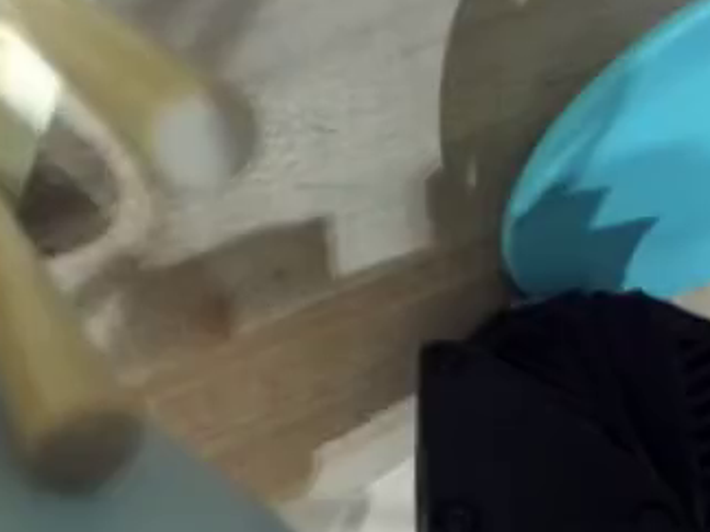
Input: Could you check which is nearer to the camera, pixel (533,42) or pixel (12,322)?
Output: pixel (12,322)
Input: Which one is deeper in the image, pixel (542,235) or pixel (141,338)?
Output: pixel (542,235)
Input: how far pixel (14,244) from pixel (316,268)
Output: 8.1cm
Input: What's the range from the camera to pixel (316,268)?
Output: 15.6cm
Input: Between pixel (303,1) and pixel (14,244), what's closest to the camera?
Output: pixel (14,244)
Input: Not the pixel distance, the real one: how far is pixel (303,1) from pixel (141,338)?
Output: 6.4cm
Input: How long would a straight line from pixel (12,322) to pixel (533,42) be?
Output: 12.5cm
